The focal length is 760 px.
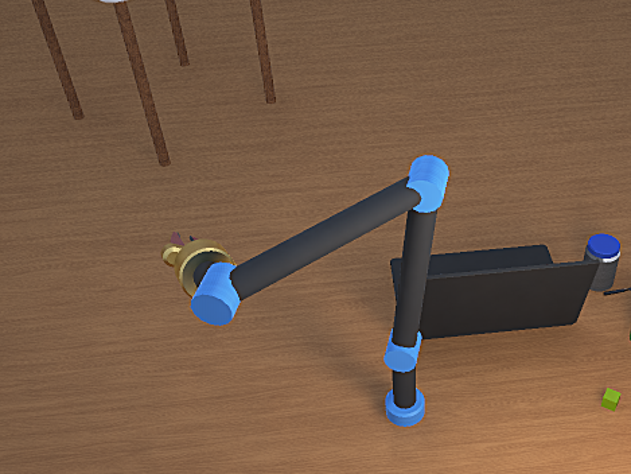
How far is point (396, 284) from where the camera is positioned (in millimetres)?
1557

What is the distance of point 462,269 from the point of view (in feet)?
5.151

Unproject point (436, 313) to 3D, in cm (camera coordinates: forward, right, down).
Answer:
(136.7, 22.3, 13.9)

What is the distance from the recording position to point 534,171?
1827 millimetres

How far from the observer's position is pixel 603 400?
1274 mm

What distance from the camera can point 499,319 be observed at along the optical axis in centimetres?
140.2

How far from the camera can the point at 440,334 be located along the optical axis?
1.436 m

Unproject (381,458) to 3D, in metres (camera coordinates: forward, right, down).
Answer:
(1.259, 0.112, 0.373)

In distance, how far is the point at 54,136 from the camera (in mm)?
2150

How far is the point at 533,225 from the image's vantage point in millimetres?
1674

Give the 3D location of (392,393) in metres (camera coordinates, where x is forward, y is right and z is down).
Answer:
(1.316, 0.136, 0.276)

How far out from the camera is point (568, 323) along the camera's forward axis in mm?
1432
